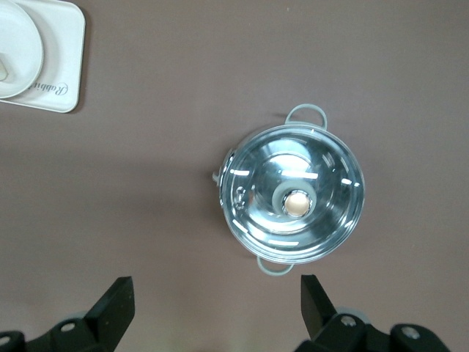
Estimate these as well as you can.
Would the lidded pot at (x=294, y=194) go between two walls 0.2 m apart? nope
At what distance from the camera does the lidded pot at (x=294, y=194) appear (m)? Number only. 0.424
